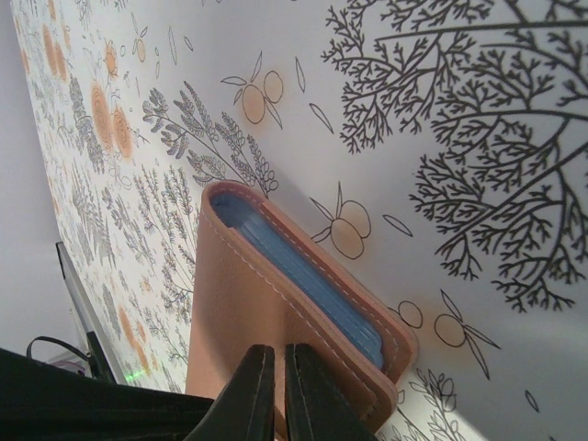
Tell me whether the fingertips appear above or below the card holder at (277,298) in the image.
below
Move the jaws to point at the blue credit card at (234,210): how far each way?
1.6 cm left, 2.5 cm up
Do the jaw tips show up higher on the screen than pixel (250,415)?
yes
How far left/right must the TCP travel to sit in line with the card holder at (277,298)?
0.2 cm left
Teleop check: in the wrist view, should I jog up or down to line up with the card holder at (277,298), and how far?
1.4 cm up
